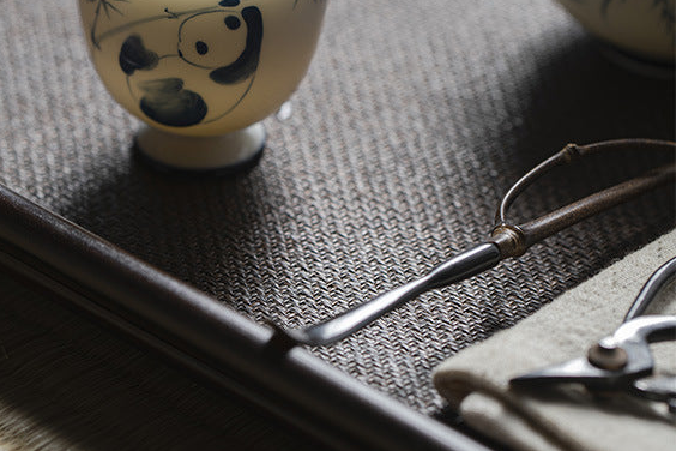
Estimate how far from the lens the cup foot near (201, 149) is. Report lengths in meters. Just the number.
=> 0.489
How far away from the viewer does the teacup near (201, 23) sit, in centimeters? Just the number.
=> 45.2
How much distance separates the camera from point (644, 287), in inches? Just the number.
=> 17.1
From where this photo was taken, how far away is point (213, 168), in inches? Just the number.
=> 19.3
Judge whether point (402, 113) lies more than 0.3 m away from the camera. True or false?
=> True.
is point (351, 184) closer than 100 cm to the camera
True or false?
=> True.
